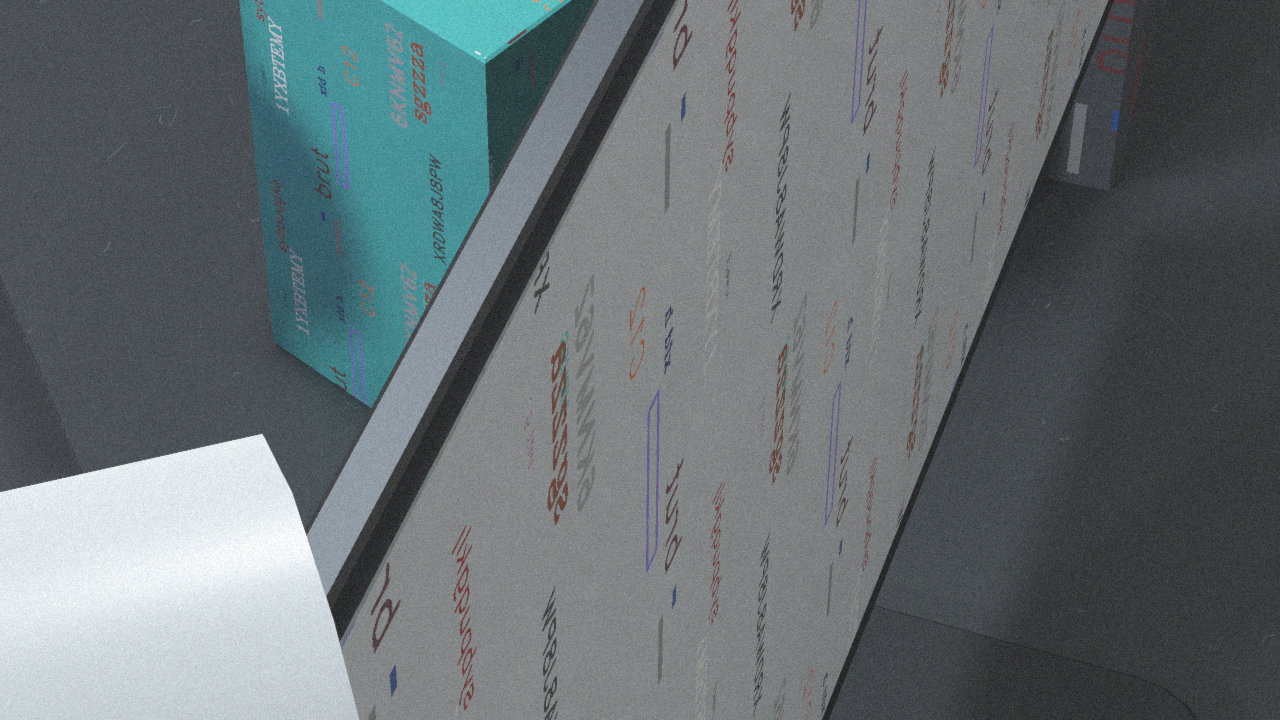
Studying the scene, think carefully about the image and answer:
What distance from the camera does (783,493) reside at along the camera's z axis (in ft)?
2.306

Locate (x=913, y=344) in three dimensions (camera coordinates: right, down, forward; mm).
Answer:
(62, -4, 813)

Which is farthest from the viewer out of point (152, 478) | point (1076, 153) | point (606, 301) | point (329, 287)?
point (1076, 153)

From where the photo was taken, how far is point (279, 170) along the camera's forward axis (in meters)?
1.007

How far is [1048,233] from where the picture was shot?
43.35 inches

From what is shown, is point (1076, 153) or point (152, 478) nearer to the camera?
point (152, 478)

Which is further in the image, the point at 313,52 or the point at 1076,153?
the point at 1076,153

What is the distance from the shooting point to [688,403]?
1.961ft

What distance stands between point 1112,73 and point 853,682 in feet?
0.727

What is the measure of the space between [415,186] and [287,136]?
0.051m

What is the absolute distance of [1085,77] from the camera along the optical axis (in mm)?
1083

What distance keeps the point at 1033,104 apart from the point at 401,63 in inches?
6.46

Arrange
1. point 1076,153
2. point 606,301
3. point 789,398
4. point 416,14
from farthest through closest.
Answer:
point 1076,153 → point 416,14 → point 789,398 → point 606,301

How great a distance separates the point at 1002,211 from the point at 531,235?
1.416 ft

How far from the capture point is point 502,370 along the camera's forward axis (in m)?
0.480

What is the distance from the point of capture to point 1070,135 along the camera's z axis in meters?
1.101

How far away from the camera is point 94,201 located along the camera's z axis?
110.9cm

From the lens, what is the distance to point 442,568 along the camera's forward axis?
0.476 m

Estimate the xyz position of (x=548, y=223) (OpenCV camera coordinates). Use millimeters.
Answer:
(-12, -18, 485)

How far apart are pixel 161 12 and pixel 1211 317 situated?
1.164ft

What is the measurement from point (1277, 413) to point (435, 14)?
29.3 cm

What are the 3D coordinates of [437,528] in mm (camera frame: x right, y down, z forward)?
(-26, 22, 468)
